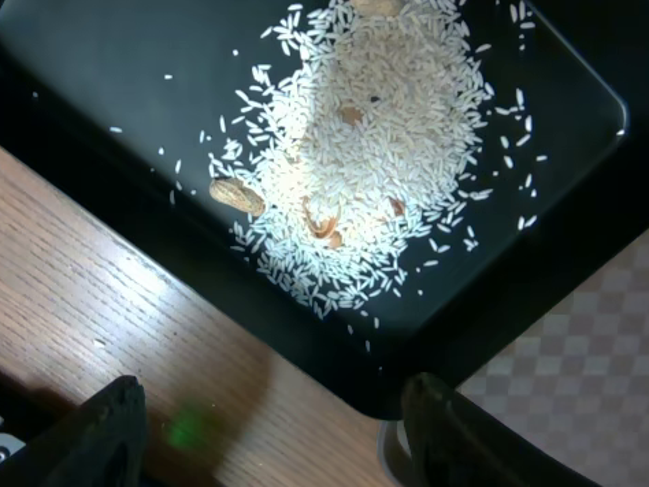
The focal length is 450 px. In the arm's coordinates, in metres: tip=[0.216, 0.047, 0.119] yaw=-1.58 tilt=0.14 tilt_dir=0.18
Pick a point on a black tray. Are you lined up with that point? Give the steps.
Black tray: at (89, 48)
Going straight down, the gripper lands at: (276, 229)
Offset right in the image ≈ -0.084 m
Offset up in the image ≈ 0.082 m
Image right, in the arm's axes = (cos(yaw), sin(yaw)) = (cos(-1.58), sin(-1.58)) = (-0.009, -1.000)
Image up, in the arm's axes = (-sin(yaw), cos(yaw)) = (1.000, -0.009)
Move = offset right · image right + offset up · image up = -0.084 · (-0.009, -1.000) + 0.082 · (1.000, -0.009) = (0.083, 0.083) m
Goal = tip + move = (0.216, 0.047) + (0.083, 0.083) = (0.299, 0.130) m
Distance to move = √(0.083² + 0.083²) = 0.117 m
Lined up (within 0.02 m)? 0.117 ≥ 0.02, so no
